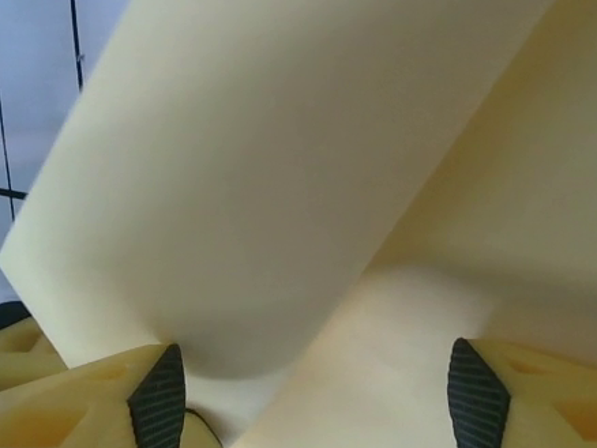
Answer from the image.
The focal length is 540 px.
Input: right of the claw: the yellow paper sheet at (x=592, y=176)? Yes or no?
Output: Yes.
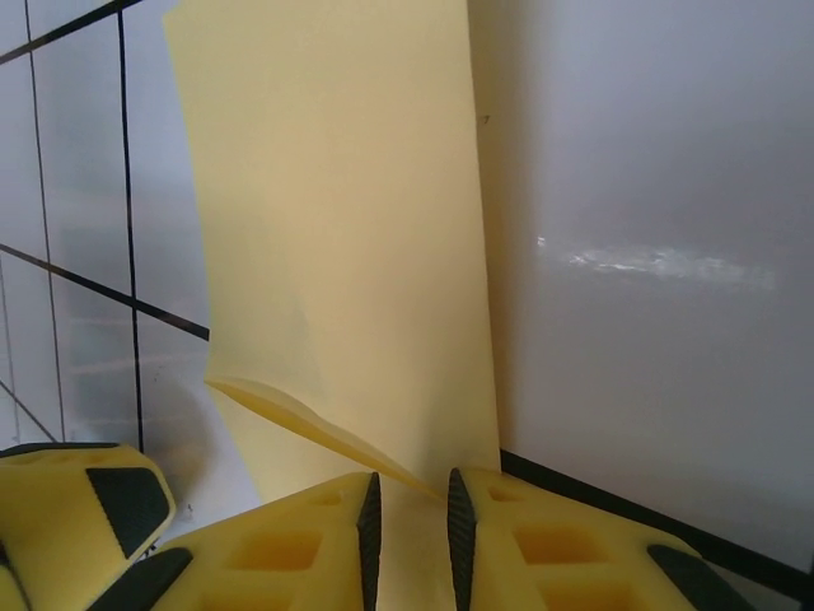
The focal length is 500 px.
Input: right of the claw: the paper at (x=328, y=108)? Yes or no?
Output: No.
